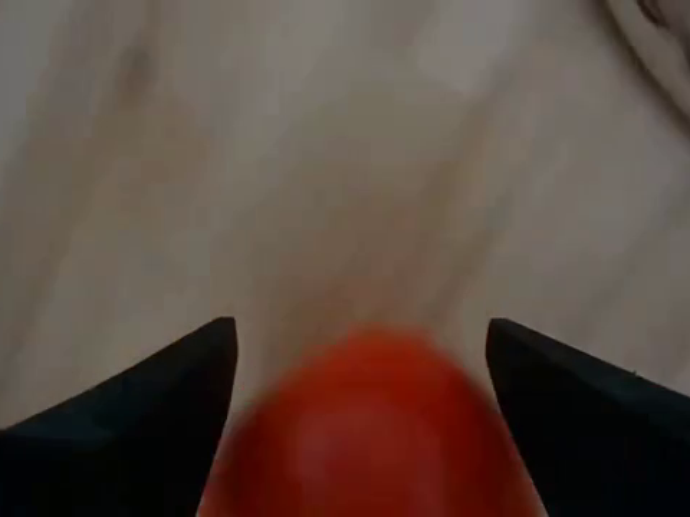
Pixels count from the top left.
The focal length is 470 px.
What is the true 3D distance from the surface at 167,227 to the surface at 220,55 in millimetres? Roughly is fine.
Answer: 52
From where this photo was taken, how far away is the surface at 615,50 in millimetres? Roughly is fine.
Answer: 129
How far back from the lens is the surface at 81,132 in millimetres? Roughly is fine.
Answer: 134
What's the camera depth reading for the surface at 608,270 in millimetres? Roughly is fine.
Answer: 141
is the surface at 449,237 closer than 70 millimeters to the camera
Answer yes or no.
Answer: No.
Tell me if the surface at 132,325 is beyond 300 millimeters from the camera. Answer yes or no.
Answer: No.
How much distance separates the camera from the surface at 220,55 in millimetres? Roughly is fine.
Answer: 131
